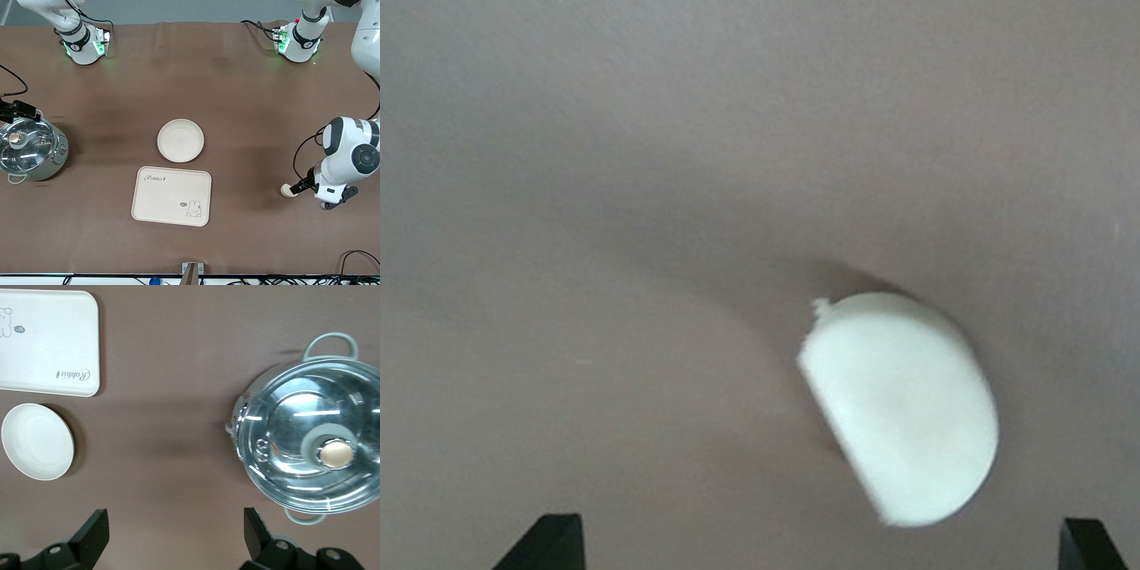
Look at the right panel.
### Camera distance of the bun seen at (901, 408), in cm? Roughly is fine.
Roughly 22 centimeters.

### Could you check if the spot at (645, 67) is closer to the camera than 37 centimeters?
Yes.

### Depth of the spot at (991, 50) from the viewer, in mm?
Roughly 222 millimeters.

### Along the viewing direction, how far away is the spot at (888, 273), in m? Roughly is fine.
Roughly 0.24 meters.

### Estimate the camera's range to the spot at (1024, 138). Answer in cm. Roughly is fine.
Roughly 23 centimeters.

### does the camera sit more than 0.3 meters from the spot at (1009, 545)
No.

